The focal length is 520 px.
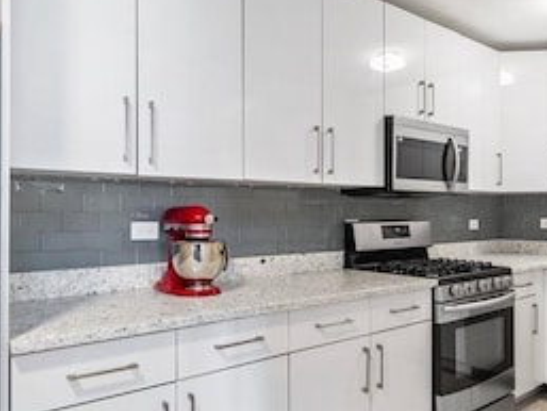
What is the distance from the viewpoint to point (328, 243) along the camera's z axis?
2977 millimetres

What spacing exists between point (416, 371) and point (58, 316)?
1645 mm

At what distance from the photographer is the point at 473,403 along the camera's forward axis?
2712mm

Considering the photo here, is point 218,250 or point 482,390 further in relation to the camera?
point 482,390

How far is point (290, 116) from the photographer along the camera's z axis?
239cm

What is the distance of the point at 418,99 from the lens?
3033mm

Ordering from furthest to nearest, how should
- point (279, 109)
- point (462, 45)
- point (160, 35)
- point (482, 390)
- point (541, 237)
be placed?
1. point (541, 237)
2. point (462, 45)
3. point (482, 390)
4. point (279, 109)
5. point (160, 35)

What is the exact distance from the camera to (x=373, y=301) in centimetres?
229

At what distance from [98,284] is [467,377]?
1905 millimetres

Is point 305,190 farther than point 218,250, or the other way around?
point 305,190

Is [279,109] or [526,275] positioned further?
[526,275]

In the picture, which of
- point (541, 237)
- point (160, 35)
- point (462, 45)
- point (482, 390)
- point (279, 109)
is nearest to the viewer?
point (160, 35)

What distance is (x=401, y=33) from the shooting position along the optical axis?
2912 millimetres

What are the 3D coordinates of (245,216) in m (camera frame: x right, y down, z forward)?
(-0.13, 0.06, 2.63)

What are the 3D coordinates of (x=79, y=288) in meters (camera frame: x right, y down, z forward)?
(-0.76, 0.33, 2.08)

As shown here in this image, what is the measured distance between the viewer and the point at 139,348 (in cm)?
159

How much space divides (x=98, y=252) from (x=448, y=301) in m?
1.67

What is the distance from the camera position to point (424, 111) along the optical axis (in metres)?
3.08

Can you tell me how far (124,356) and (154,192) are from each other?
914mm

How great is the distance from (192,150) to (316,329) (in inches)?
33.9

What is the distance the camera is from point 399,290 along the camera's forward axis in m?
2.38

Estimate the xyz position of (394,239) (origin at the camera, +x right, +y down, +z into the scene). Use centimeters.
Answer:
(76, 22, 319)

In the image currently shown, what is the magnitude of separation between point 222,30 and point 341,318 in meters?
1.28
